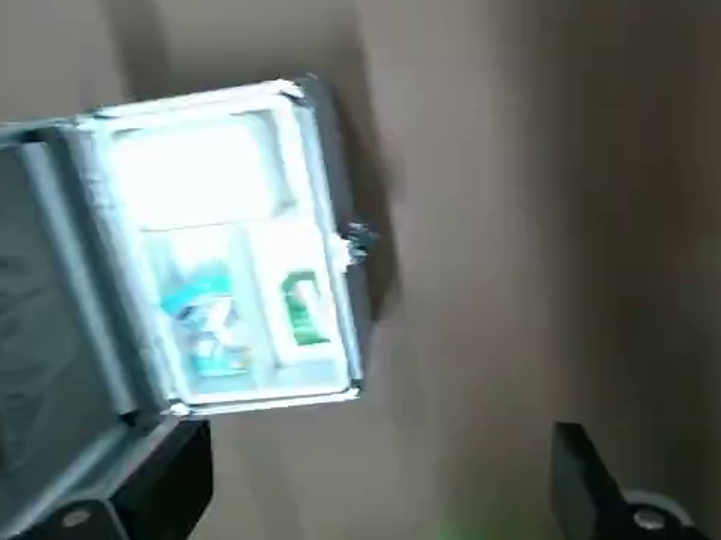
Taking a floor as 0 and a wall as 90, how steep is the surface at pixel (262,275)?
3 deg
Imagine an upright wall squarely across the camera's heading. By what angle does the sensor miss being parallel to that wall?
68 deg
